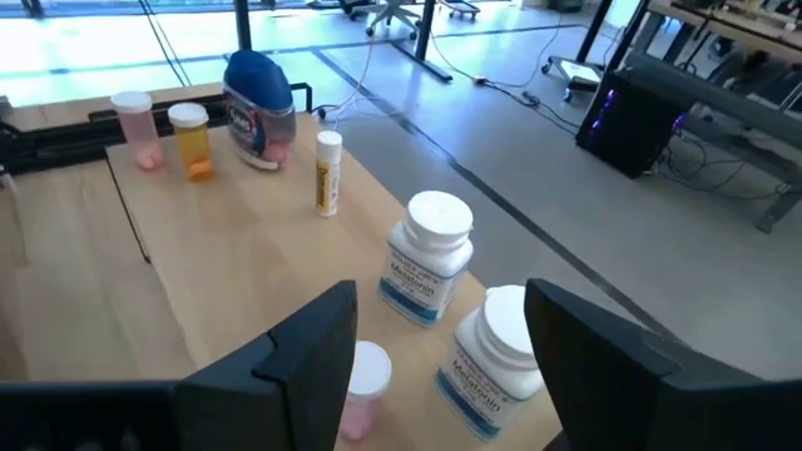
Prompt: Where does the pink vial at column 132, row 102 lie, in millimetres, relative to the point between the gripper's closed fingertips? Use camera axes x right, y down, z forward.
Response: [-225, -114, 201]

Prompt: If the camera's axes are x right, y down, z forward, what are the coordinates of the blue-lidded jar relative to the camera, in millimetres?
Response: [-118, -92, 320]

